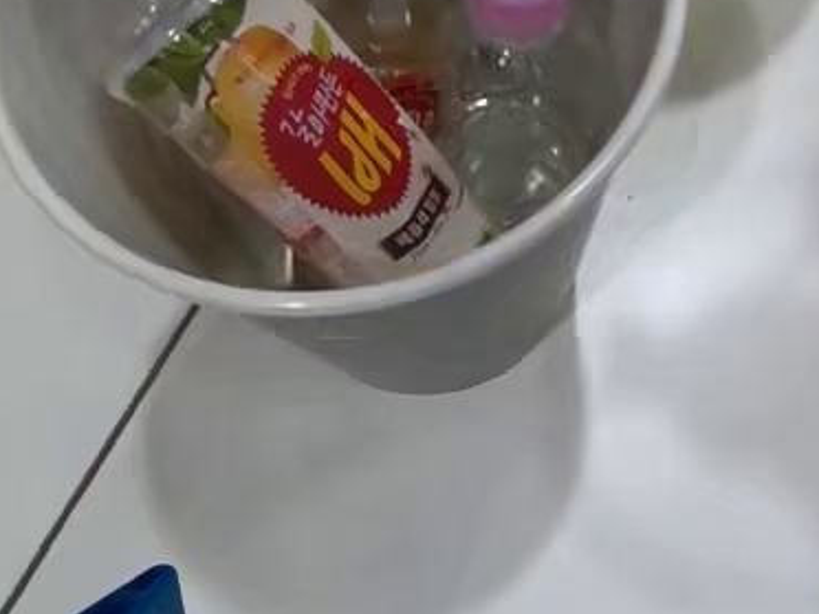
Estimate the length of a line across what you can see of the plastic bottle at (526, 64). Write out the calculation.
True span ≈ 5.9 cm
Edge pixels: (445, 94), (598, 39)
Apparent span = sqrt((598 - 445)^2 + (94 - 39)^2) = 163 px
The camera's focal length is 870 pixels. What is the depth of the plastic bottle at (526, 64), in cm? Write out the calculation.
Distance = focal length * true span / apparent span = 870 * 5.9 / 163 = 31.5 cm
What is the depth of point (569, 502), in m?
0.434
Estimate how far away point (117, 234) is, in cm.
24.4
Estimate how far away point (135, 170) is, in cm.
29.0
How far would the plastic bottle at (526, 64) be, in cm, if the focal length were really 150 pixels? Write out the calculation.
Distance = focal length * true span / apparent span = 150 * 5.9 / 163 = 5.4 cm
